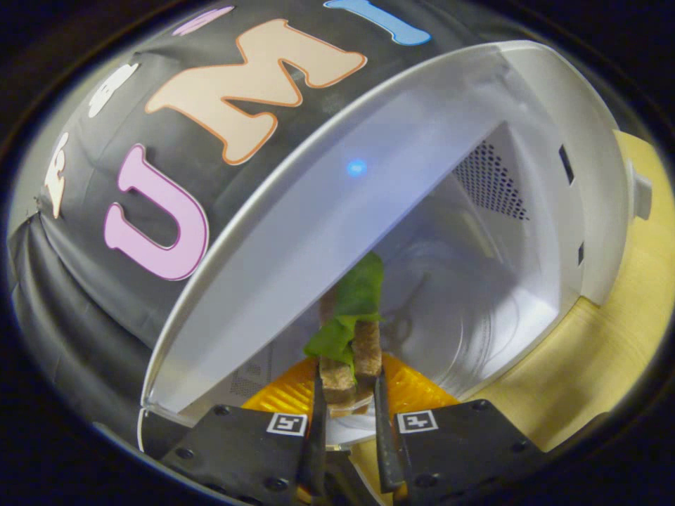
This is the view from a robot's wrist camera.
For pixel (415, 374) versus pixel (255, 280), closer to the camera is pixel (255, 280).
Comparing pixel (499, 157) with pixel (486, 319), the nearer to the camera is pixel (499, 157).
Of the pair pixel (415, 379) and pixel (446, 249), the one farther out is pixel (446, 249).
Relative to the camera, pixel (492, 188) sits at a depth of 10 cm.
